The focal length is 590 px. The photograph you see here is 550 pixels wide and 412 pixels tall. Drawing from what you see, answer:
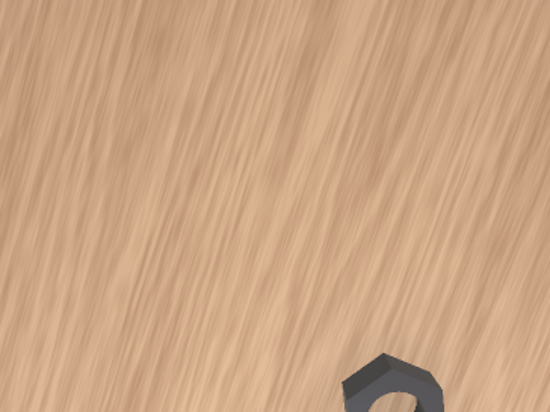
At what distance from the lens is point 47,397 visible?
254 mm

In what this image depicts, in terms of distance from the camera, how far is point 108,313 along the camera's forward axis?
0.251 metres

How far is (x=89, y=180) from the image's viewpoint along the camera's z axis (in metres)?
0.247

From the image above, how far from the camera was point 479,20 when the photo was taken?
241 millimetres

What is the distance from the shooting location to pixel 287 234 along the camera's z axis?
248 millimetres

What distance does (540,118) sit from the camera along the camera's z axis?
0.798ft

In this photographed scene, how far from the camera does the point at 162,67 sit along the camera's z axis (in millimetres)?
243
